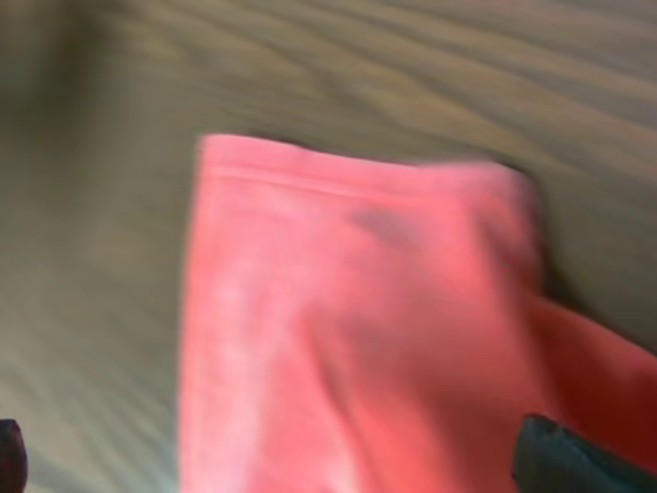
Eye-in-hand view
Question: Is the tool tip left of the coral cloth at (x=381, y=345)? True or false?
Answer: true

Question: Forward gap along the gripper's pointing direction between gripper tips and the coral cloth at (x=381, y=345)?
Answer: 2.7 in

